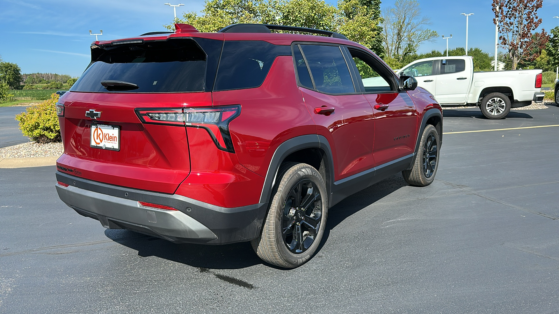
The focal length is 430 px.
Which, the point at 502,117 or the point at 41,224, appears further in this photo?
the point at 502,117

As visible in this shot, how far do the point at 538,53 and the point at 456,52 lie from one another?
46.9 m

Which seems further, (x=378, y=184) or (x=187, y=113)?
(x=378, y=184)

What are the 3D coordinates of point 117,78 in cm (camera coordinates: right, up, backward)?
(-115, 56, -303)

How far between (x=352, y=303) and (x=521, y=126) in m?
11.4

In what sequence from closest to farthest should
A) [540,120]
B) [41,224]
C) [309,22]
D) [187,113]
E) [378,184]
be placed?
[187,113] < [41,224] < [378,184] < [540,120] < [309,22]

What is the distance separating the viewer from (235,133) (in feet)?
8.79

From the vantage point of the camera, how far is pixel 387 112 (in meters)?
4.44

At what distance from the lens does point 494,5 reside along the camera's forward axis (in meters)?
23.3

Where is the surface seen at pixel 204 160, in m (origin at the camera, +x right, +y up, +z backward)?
(-0.46, -0.02, -2.65)

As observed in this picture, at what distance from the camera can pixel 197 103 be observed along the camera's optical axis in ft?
8.55

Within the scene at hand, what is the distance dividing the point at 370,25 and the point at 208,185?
1903cm

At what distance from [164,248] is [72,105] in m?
1.47

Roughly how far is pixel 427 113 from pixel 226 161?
3575 millimetres

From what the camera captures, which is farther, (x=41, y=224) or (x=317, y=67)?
(x=41, y=224)

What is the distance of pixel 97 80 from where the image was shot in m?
3.15

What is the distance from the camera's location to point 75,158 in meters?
3.19

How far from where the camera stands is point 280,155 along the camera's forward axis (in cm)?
300

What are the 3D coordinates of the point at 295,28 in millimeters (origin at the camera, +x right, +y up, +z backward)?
(141, 1169, -3865)

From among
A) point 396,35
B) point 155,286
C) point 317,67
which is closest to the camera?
point 155,286

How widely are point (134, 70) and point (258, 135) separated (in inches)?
39.5

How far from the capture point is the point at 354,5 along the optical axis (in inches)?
953

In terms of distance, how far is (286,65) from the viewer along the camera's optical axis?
10.9 feet
